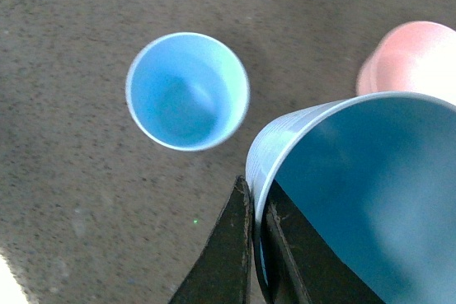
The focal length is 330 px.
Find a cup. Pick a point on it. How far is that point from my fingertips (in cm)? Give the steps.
Where the fingertips would meet: pixel (252, 183), depth ≈ 10.0 cm
Cup: pixel (187, 81), depth ≈ 28.6 cm
Forward = object depth − fingertip depth = 28.6 − 10.0 = 18.6 cm
Right of the fingertips ≈ -4.2 cm
Down from the fingertips ≈ -4.7 cm
Distance = √(forward² + right² + down²) = √(18.6² + (-4.2)² + (-4.7)²) = 19.6 cm
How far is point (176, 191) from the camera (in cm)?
27.1
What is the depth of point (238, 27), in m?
0.31
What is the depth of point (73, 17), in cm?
28.2
